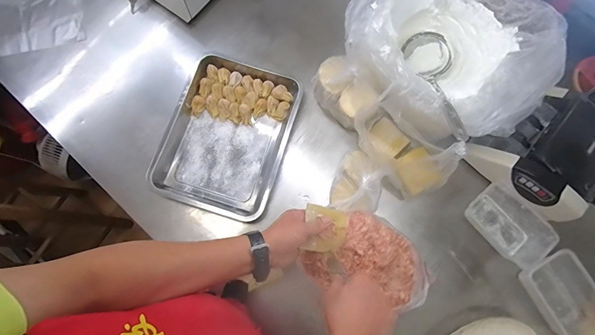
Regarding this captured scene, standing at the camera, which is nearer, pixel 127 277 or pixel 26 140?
pixel 127 277

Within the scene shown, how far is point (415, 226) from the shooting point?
0.696 metres

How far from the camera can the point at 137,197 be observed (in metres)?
0.724

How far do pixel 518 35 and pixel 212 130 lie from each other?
630mm

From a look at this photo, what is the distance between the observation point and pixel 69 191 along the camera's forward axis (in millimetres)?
1346

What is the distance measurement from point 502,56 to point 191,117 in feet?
2.091

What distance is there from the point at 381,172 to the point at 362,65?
8.62 inches

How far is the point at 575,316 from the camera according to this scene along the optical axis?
0.660 m

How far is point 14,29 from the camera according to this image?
772mm

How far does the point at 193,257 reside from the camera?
0.437 meters

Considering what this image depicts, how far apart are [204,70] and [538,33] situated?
65.8 cm

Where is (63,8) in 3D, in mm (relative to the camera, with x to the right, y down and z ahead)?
(-567, -385, 774)

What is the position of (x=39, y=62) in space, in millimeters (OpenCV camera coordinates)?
(-619, -251, 764)

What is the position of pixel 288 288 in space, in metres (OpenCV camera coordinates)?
(-0.019, 0.250, 0.657)

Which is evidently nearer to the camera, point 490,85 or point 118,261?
point 118,261

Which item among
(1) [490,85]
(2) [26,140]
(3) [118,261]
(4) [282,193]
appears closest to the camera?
(3) [118,261]

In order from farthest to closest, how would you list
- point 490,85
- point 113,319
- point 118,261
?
point 490,85 > point 118,261 > point 113,319

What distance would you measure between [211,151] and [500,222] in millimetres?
661

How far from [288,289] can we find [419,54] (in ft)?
1.859

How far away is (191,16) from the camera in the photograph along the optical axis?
770 millimetres

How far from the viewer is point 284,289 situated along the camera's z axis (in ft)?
2.155

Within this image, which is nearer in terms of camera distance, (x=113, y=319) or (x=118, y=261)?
(x=113, y=319)

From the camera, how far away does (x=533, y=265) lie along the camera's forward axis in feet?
2.108
